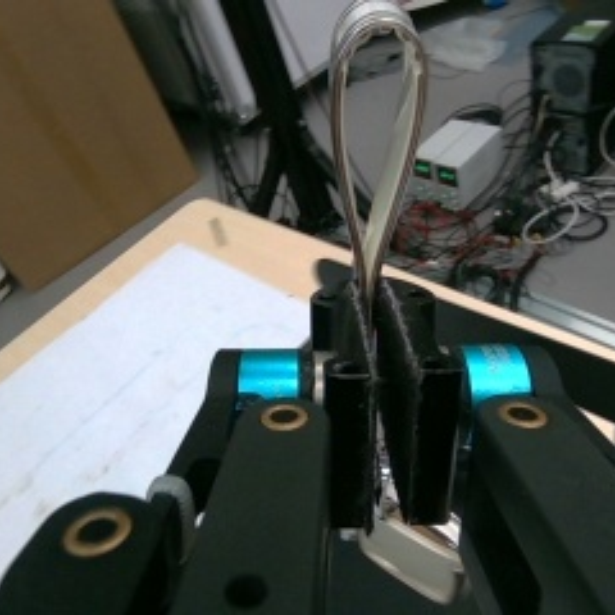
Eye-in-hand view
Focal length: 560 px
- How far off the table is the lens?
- 0.310 m
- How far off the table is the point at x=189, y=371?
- 0.000 m
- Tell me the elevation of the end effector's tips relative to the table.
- 0.231 m
